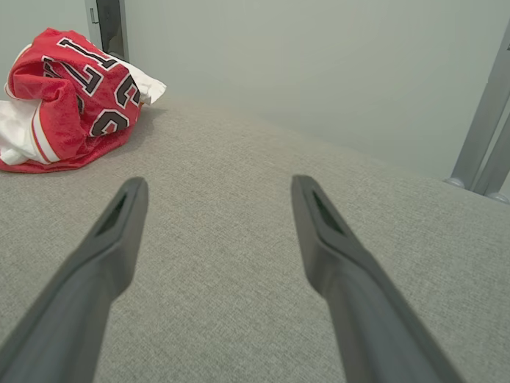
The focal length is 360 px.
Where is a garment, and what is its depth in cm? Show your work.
Location: (76, 90)
Opposite edges: (14, 170), (103, 52)
Size in the image = √((103 - 14)² + (170 - 52)²) = 148 px
True size ≈ 15.9 cm
Depth = focal length · true size / size in the image = 360 · 15.9 / 148 = 38.7 cm
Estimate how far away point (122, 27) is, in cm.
115.0
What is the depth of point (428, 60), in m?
0.607
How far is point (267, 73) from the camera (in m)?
0.837
